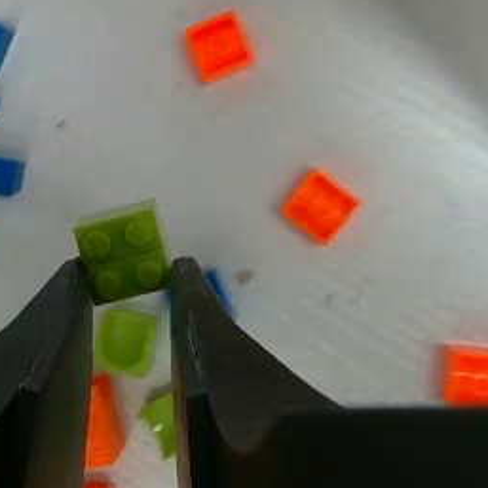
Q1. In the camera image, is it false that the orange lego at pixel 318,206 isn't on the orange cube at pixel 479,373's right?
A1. no

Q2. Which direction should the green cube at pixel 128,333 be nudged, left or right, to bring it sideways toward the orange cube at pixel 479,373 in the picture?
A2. right

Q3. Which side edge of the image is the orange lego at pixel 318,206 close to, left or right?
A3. right

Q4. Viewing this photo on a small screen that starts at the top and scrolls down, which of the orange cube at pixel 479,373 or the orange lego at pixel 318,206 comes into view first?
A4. the orange lego

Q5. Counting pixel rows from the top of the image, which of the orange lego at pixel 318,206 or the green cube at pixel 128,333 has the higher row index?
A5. the green cube

